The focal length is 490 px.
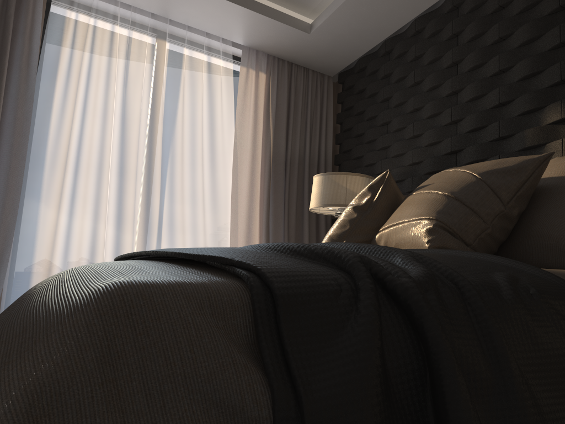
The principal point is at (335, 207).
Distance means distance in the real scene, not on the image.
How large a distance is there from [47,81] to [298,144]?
1982 millimetres

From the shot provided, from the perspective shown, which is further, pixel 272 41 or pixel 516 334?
pixel 272 41

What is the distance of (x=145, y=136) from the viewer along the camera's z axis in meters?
3.67

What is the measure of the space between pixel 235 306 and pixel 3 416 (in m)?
0.22

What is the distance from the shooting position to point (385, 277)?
609 mm

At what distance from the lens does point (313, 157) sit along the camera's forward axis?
4522 mm

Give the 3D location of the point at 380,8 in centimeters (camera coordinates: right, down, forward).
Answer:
(33, -143, 350)

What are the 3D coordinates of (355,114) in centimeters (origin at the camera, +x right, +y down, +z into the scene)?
(17, -82, 427)

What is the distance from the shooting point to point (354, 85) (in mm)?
4378

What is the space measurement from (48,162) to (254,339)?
10.8ft

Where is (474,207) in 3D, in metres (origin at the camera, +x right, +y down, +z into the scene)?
(0.45, 0.00, 1.57)

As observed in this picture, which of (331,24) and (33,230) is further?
(331,24)

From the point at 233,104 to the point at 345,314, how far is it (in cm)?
378

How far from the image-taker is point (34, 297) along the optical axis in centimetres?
66

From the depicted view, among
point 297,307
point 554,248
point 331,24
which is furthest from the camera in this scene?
point 331,24

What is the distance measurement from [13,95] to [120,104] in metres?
0.68

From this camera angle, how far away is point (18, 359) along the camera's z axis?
0.42 meters

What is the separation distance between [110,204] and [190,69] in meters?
1.25

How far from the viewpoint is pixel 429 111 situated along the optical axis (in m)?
3.33

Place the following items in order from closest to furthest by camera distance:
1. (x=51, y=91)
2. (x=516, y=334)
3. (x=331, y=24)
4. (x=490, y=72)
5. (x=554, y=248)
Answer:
1. (x=516, y=334)
2. (x=554, y=248)
3. (x=490, y=72)
4. (x=51, y=91)
5. (x=331, y=24)

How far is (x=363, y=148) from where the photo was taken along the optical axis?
4.10 meters

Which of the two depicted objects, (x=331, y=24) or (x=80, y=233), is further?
(x=331, y=24)

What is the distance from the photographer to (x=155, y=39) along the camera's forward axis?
3.74 m
